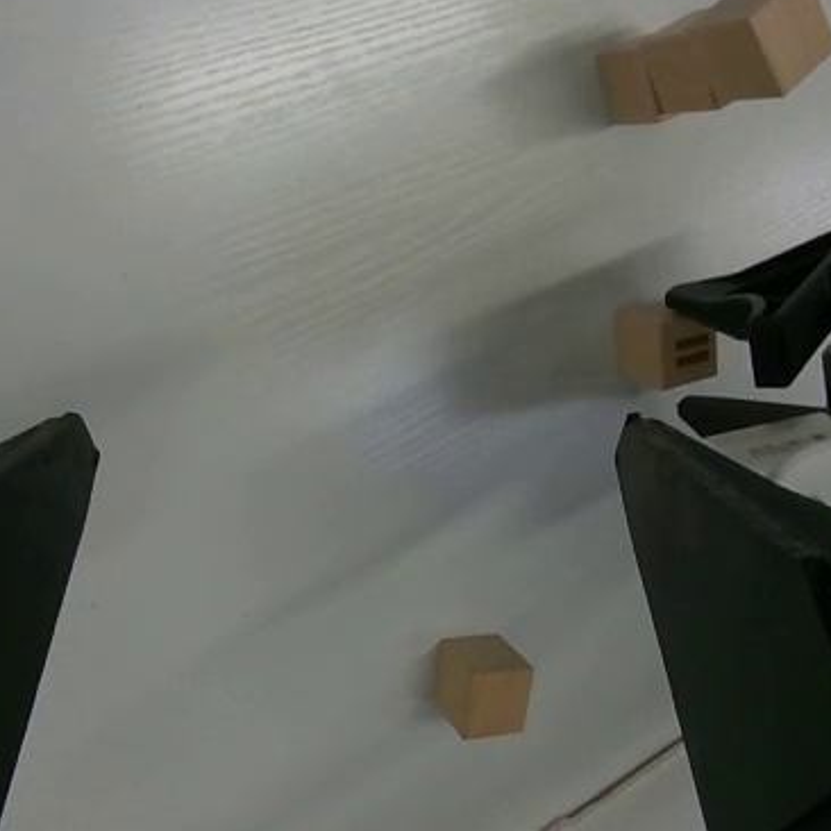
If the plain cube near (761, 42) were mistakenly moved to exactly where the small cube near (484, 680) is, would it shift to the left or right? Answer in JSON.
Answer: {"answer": "left"}
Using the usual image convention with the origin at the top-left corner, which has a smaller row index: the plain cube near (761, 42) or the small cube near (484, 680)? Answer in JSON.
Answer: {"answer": "the plain cube"}
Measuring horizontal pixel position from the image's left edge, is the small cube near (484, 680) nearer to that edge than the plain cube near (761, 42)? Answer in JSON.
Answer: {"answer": "yes"}
